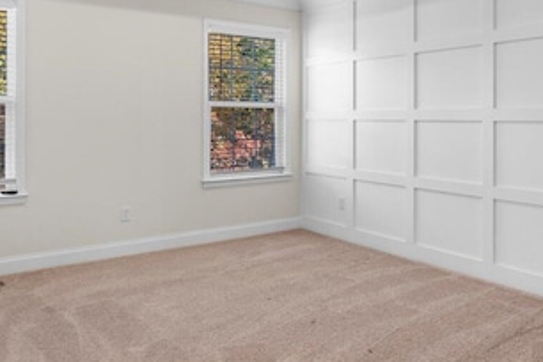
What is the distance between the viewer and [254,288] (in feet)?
13.1

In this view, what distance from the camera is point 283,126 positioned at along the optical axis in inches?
227

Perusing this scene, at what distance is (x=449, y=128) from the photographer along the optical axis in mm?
4189

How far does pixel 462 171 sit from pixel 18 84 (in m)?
3.43

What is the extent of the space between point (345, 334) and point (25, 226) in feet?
8.94

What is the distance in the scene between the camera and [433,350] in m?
2.88

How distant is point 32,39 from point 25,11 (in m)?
0.22

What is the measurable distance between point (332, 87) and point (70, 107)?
2.36 m

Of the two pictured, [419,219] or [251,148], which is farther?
[251,148]

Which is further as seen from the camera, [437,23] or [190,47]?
[190,47]

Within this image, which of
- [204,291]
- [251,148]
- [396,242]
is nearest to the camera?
[204,291]

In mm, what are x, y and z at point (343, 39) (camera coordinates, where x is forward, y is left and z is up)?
(5168, -697, 1355)

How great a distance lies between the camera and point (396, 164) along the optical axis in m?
4.73

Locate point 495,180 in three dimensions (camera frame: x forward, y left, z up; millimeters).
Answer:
(3876, -1620, 9)

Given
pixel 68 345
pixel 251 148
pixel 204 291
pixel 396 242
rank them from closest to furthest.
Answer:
pixel 68 345
pixel 204 291
pixel 396 242
pixel 251 148

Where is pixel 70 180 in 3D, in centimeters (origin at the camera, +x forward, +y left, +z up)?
(468, 159, 3)

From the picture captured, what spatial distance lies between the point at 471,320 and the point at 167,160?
9.69ft

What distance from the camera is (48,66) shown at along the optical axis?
14.7 feet

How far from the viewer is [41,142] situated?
4523 mm

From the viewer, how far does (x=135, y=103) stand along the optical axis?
4.89 m

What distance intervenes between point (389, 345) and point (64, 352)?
1662 millimetres

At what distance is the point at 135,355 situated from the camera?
2978 millimetres
